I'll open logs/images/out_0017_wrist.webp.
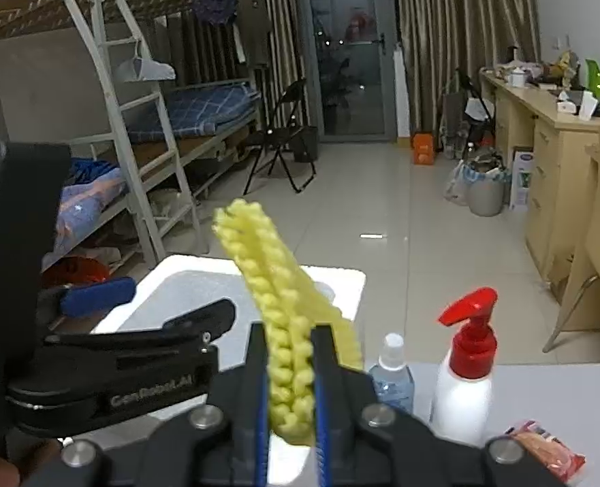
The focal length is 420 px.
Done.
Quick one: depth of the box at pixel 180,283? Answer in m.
0.34

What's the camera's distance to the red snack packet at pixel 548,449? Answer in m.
0.28

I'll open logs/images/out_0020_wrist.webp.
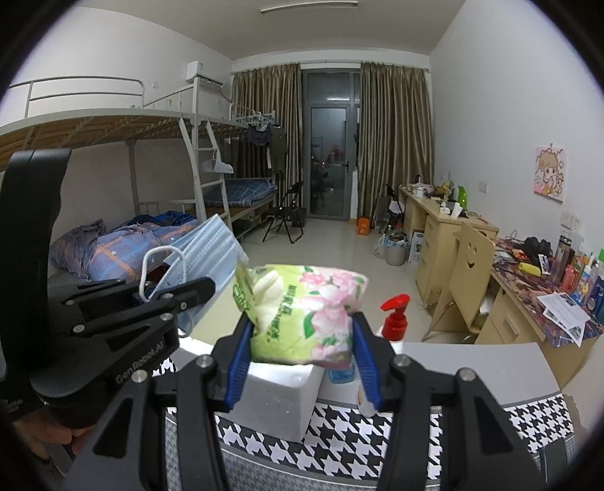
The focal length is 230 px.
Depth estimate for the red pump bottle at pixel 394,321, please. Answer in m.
0.23

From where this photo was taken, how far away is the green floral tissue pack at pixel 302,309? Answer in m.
0.10

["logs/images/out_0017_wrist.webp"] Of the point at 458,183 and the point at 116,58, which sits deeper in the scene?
point at 458,183

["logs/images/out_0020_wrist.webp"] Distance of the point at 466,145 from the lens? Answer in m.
1.81

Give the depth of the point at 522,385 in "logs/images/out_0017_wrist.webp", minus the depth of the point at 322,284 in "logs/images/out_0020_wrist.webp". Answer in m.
0.26

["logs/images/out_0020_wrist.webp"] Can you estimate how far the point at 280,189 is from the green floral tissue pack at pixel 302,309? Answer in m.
3.80

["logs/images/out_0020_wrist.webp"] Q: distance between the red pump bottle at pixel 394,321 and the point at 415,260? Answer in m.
2.40

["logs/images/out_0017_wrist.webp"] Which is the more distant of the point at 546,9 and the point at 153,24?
point at 153,24

